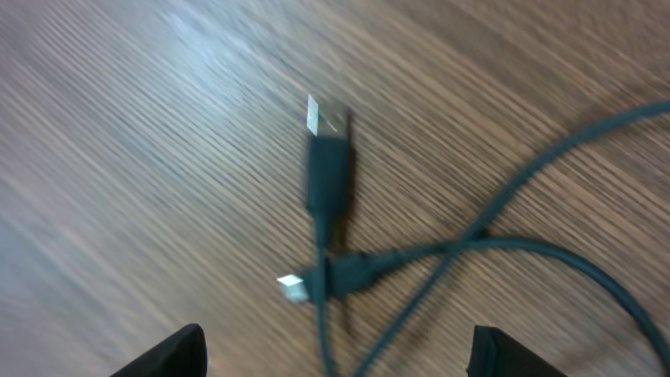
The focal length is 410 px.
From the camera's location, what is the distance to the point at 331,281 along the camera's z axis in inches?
5.50

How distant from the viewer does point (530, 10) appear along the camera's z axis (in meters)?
0.141

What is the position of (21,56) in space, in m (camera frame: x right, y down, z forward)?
(-0.127, -0.053, 0.167)

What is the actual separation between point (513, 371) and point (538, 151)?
0.086 metres

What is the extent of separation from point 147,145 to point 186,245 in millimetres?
41

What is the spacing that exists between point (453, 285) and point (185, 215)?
9.9 cm

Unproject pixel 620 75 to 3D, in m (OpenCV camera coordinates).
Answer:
(0.097, -0.038, 0.135)

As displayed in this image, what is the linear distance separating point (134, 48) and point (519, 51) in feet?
0.474

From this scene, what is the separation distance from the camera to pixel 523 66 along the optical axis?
0.140 m

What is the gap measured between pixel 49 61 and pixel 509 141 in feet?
0.591

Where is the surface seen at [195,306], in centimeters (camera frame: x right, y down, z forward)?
(-5.1, 4.3, 14.7)

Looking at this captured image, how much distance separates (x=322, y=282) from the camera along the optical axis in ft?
0.459

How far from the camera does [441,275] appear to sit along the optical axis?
5.36 inches

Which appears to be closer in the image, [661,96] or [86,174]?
[661,96]

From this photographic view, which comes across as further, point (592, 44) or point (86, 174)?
point (86, 174)

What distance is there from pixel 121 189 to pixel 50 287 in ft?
0.154

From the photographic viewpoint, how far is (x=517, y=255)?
134 mm

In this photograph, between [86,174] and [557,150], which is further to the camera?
[86,174]

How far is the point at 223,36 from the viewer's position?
0.510ft

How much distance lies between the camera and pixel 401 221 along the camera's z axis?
0.140 meters

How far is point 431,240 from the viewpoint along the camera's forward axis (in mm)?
138
